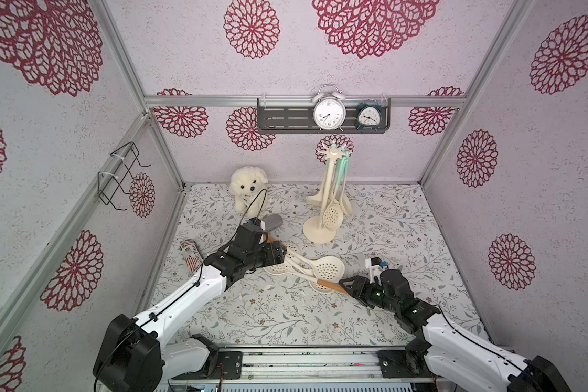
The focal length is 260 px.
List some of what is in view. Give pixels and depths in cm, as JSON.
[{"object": "cream skimmer mint handle", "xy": [346, 204], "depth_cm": 101.5}, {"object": "cream skimmer brown handle", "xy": [330, 268], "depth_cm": 92.9}, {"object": "aluminium base rail", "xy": [347, 365], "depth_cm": 76.7}]
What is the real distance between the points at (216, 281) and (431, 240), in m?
0.88
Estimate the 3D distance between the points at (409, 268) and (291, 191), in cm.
59.1
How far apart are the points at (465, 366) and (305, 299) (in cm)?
46.6
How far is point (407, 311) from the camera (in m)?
0.64
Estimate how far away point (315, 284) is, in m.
0.90
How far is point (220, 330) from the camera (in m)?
0.82
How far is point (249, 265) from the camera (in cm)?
67.0
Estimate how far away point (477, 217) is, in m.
0.94
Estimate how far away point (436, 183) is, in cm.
120.5
